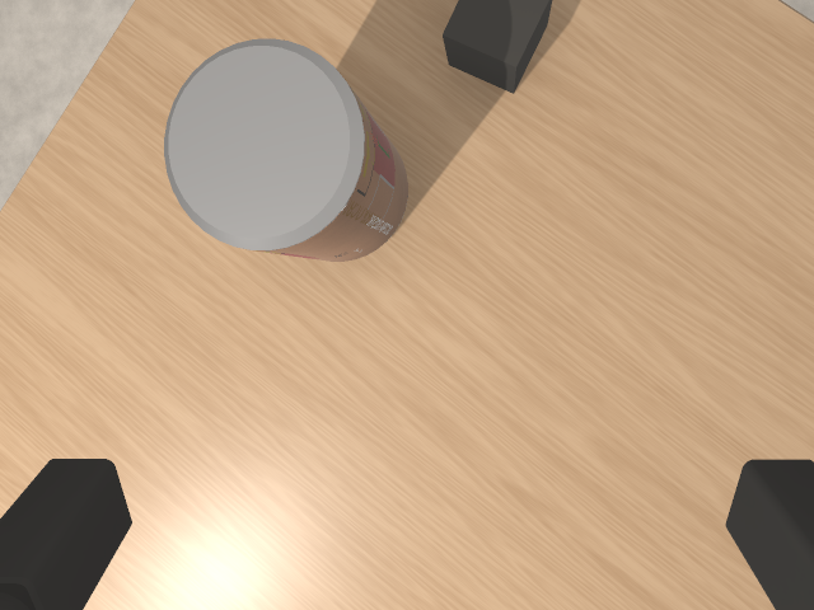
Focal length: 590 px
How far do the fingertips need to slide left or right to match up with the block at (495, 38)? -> To be in line with the block at (495, 38), the fingertips should slide 1.2 inches right.
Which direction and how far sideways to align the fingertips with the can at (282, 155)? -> Measured sideways from the fingers, the position of the can at (282, 155) is 1.9 inches left.
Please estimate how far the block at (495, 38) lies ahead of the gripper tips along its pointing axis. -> Ignoring sideways offset, the block at (495, 38) is ahead of the fingertips along the gripper's axis by 8.7 inches.
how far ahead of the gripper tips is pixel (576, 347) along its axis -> For the fingertips to be even with pixel (576, 347), the arm must advance 7.5 inches.
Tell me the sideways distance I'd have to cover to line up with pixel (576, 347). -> The side-to-side move that centers the gripper on pixel (576, 347) is 3.1 inches right.
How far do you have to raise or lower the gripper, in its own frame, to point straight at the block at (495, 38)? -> In the gripper's frame, the block at (495, 38) sits relative to its pointing line, up or down, at 2.2 inches up.
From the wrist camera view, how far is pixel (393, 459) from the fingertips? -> The distance from the fingertips to pixel (393, 459) is 9.1 inches.
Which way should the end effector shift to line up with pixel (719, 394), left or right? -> For alignment with pixel (719, 394), the direction of travel is right.
